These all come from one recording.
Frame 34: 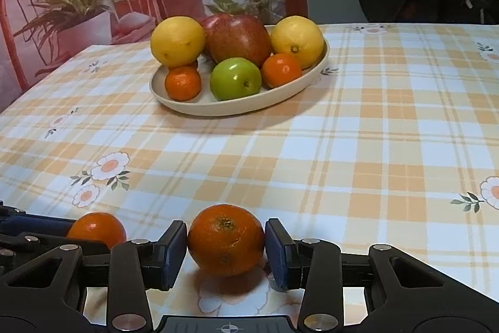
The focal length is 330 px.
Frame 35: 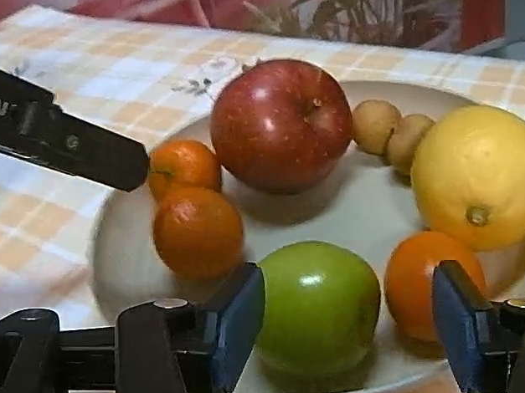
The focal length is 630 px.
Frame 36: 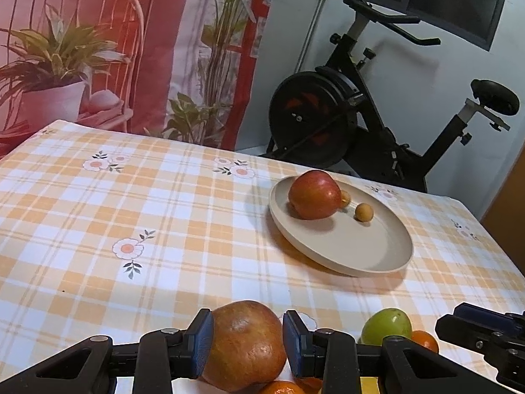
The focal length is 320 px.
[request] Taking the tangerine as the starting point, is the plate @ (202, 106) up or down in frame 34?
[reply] up
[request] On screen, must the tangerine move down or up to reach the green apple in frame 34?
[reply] up
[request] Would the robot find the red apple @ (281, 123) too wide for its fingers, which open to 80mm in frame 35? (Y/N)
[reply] N
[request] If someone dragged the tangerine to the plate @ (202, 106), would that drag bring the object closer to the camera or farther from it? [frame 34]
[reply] farther
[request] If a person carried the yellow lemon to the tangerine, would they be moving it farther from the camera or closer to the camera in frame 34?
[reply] closer
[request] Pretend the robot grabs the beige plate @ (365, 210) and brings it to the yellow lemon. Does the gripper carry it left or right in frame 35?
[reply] right
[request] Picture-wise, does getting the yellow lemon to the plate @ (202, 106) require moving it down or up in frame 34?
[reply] down
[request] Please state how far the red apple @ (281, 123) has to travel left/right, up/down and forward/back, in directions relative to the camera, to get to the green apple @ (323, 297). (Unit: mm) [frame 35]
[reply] right 20mm, down 54mm, back 75mm
